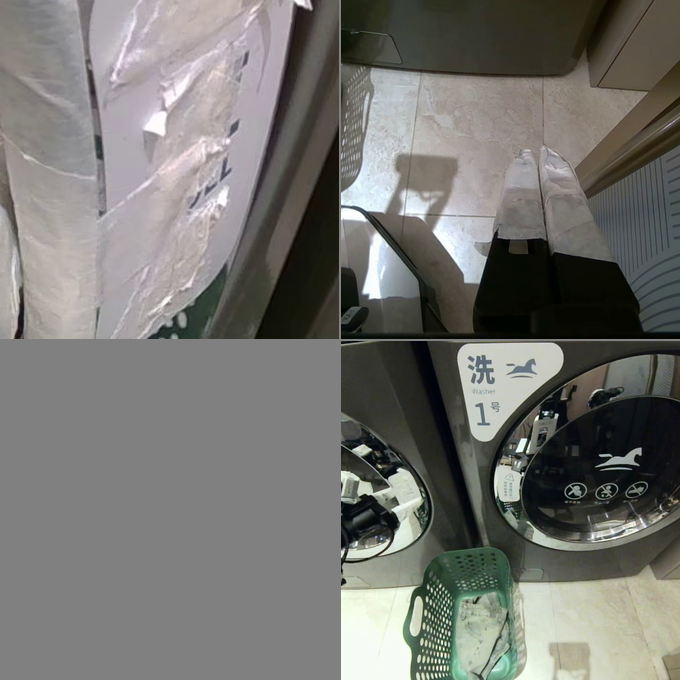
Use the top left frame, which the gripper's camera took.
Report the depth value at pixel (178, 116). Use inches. Estimated at 4.8 in.
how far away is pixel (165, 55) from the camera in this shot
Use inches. I'd say 4.4 in.
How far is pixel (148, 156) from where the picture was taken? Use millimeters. Around 119 mm.
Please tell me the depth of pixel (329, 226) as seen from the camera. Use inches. It's about 11.5 in away.
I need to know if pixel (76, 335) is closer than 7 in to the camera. Yes.
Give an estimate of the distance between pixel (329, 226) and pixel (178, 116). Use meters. My estimate is 0.186 m.
